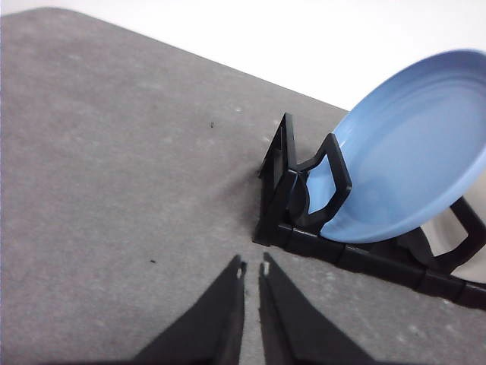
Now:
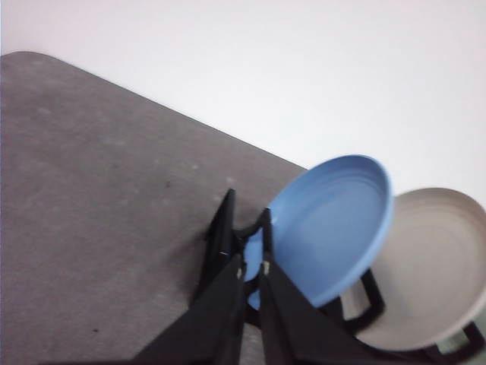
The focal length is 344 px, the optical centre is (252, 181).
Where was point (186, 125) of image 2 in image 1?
[222, 72]
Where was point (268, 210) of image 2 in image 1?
[332, 134]
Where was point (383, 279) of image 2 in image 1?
[476, 207]
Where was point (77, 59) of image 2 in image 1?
[103, 12]
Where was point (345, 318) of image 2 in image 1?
[434, 253]
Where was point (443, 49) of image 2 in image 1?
out of view
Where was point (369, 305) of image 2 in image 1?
[465, 235]
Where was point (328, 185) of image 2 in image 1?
[403, 99]
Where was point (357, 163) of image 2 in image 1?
[443, 63]
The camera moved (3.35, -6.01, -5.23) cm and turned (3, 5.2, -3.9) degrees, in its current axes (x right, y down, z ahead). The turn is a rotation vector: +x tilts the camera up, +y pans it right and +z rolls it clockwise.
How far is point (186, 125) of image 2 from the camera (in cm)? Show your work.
Same point in image 1: (222, 72)
Lens distortion: small
Corrected for the turn = (222, 72) rotated by (-3, -5.2, 3.9) degrees = (198, 88)
Disparity in y = 88 − 125 = -37 px
Pixels from centre = 88 − 181 = -93 px
Depth = (focal length × move down − pixels from centre × move ahead) ÷ disparity = (344 × (-6.01) − (-93) × (-5.23)) ÷ (-37) = (-2067.44 − 486.39) ÷ (-37) = -2553.83 ÷ (-37) = 69.0 cm
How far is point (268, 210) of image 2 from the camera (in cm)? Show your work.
Same point in image 1: (332, 134)
Lens distortion: small
Corrected for the turn = (332, 134) rotated by (-3, -5.2, 3.9) degrees = (302, 157)
Disparity in y = 157 − 210 = -53 px
Pixels from centre = 157 − 181 = -24 px
Depth = (focal length × move down − pixels from centre × move ahead) ÷ disparity = (344 × (-6.01) − (-24) × (-5.23)) ÷ (-53) = (-2067.44 − 125.52) ÷ (-53) = -2192.96 ÷ (-53) = 41.4 cm
